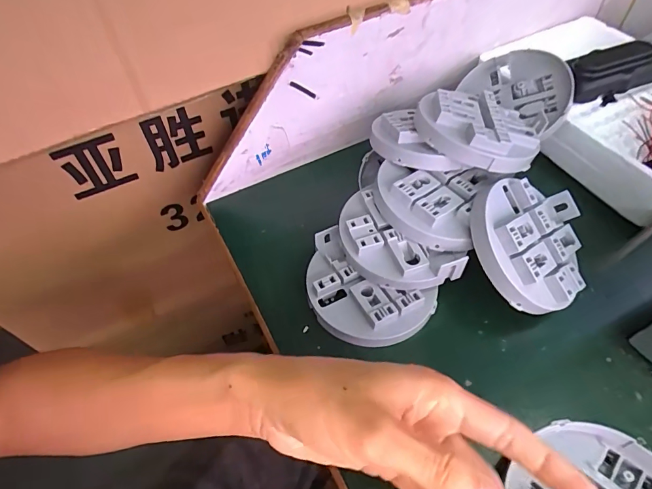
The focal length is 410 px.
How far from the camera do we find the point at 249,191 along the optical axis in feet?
1.367

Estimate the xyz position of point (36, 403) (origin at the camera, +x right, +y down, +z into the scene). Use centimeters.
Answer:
(-19.2, 10.5, 26.1)

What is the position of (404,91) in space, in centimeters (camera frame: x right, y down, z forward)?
(8.3, -16.3, 43.7)

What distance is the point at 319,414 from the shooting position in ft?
0.613

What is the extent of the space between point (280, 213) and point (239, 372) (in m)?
0.245

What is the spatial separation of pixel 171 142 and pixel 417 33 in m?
0.266

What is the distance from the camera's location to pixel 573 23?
0.476m

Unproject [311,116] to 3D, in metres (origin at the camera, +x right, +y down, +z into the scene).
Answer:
(-0.014, -0.124, 0.392)

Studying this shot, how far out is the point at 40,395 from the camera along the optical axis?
261 mm

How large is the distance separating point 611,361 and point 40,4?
496mm

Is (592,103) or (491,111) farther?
(592,103)

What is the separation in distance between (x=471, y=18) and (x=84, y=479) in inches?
44.05

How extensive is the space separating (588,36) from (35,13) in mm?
555

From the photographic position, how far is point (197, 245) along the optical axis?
53.1 centimetres

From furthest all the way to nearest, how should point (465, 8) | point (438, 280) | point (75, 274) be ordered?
point (75, 274), point (465, 8), point (438, 280)

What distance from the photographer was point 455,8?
1.274ft

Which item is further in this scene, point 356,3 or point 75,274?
point 75,274

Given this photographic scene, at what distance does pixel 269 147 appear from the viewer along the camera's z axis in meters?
0.393

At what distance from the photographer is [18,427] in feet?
0.867

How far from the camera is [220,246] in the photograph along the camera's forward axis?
21.19 inches

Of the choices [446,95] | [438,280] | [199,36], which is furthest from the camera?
[446,95]

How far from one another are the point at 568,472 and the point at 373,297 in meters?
0.157

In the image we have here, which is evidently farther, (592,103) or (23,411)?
(592,103)
